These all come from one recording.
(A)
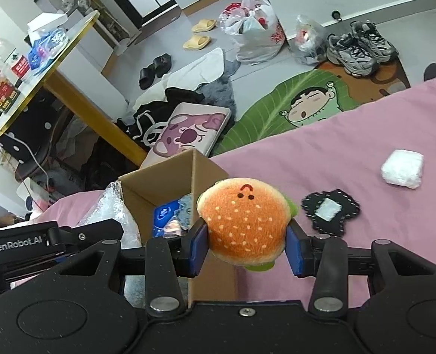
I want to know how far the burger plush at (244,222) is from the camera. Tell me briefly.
It's 120 millimeters away.
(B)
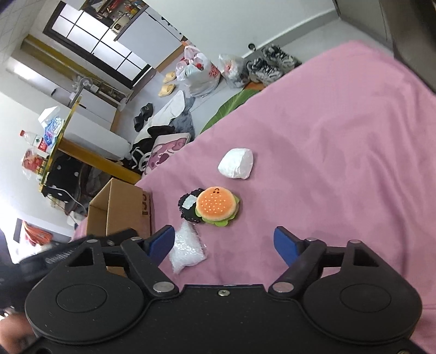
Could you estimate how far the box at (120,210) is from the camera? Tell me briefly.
Depth: 341 millimeters.
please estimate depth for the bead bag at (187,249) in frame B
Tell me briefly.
280 millimeters.
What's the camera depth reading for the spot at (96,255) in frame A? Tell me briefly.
The depth is 86 millimeters.
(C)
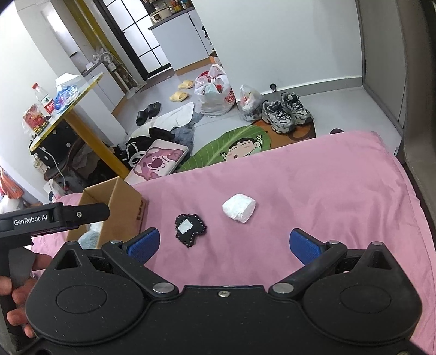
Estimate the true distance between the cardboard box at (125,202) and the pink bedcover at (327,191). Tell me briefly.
My estimate is 370 millimeters.
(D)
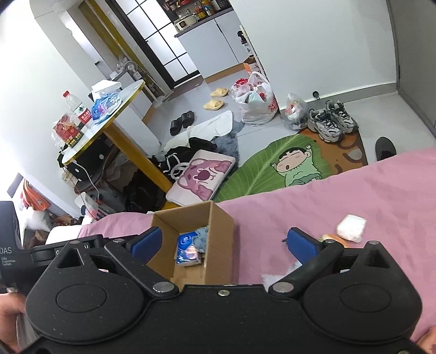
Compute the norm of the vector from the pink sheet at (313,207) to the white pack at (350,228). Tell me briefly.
Around 92 millimeters, point to point.
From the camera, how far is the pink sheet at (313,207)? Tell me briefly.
I'd estimate 356 millimeters.
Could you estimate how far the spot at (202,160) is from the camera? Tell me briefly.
Around 1218 millimeters.
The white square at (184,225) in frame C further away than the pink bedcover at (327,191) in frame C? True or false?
true
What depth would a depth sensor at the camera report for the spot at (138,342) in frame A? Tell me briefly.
Approximately 48 millimeters.
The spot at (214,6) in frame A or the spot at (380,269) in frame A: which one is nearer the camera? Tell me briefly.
The spot at (380,269) in frame A sits closer.
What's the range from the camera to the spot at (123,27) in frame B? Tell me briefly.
That's 1563 millimeters.
